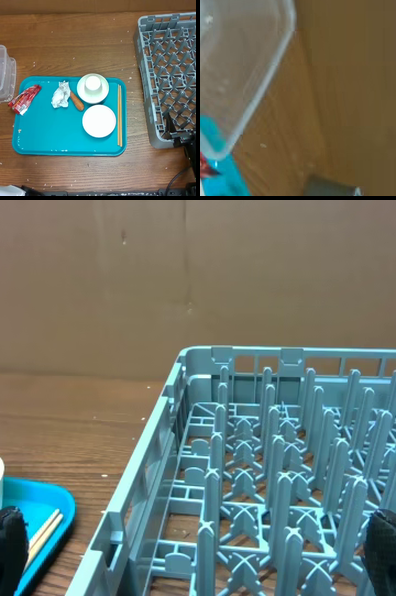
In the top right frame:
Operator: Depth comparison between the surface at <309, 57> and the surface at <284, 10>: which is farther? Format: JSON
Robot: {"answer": "surface at <309, 57>"}
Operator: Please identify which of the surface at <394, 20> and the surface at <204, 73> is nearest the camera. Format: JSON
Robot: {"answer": "surface at <204, 73>"}
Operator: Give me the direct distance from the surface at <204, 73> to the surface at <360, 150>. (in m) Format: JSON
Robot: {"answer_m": 0.550}
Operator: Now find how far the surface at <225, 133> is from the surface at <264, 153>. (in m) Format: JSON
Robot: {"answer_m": 0.302}
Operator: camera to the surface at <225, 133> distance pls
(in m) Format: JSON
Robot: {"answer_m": 0.286}
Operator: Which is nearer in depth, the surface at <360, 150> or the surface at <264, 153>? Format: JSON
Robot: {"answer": "surface at <264, 153>"}
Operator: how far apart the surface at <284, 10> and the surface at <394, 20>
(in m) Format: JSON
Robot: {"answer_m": 0.297}
